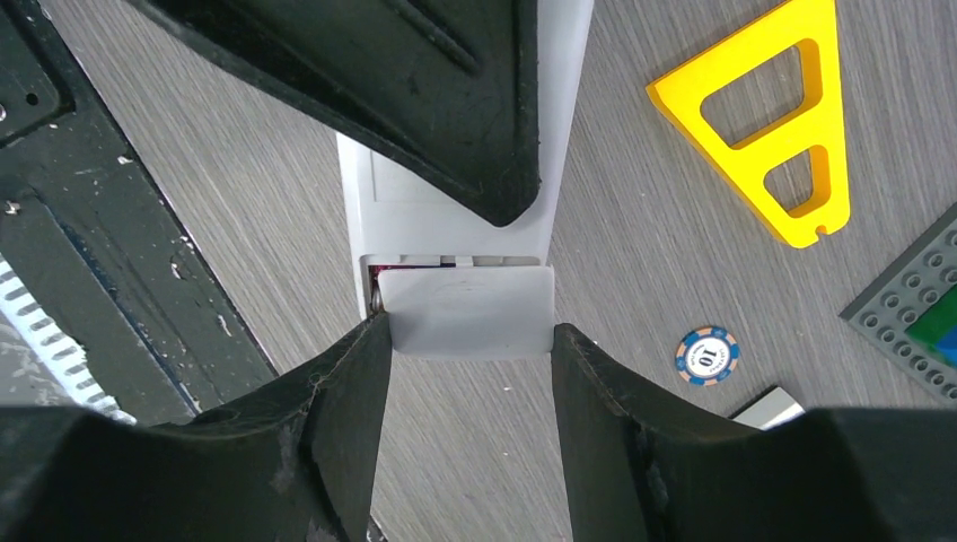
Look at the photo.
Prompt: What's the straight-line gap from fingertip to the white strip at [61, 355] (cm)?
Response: 30.5

